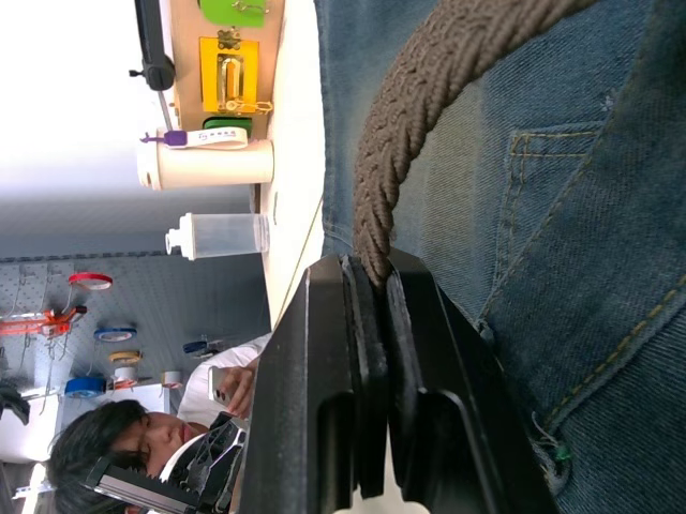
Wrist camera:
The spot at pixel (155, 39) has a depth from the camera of 49.6 centimeters.
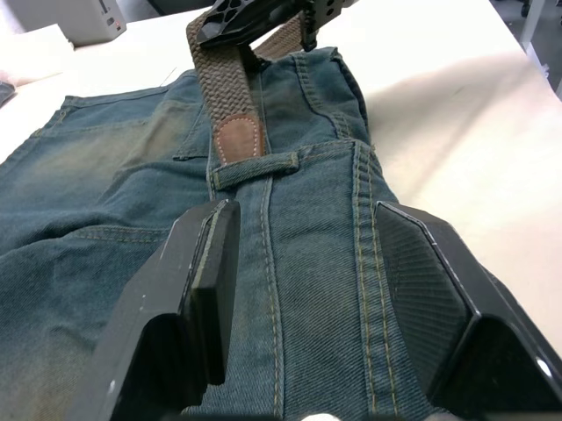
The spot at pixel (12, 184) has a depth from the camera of 32.3 centimeters.
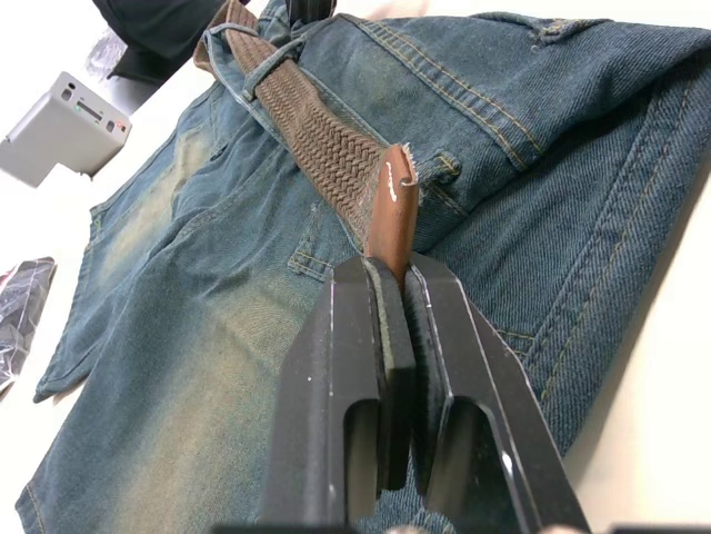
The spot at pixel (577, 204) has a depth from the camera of 14.2 centimeters.
